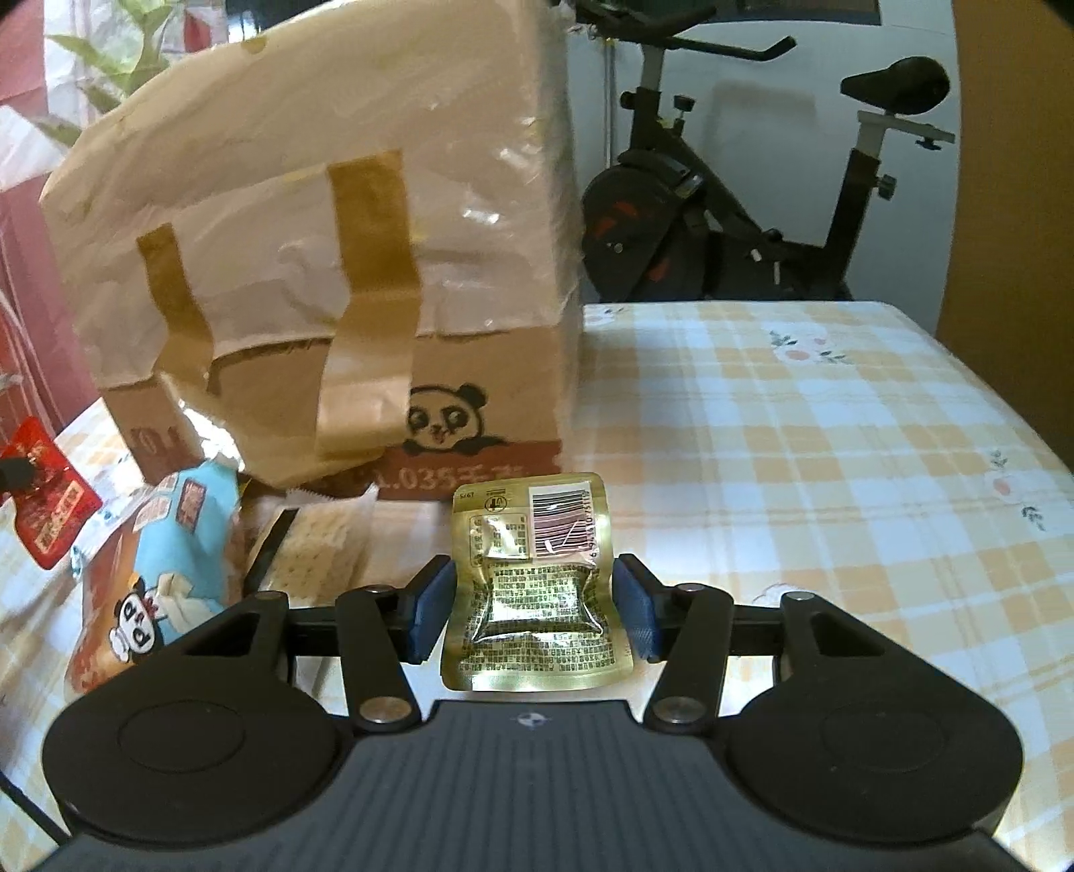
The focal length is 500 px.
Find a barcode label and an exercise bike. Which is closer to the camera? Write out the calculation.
Barcode label: pixel (561, 510), depth ≈ 13.7 cm
Exercise bike: pixel (650, 243), depth ≈ 119.1 cm
Compare the depths: 13.7 < 119.1
Closer to the camera: barcode label
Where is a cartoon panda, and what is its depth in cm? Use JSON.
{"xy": [445, 419], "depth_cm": 20.4}
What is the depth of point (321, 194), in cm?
14.9
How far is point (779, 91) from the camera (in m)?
0.92
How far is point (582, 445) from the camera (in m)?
0.26
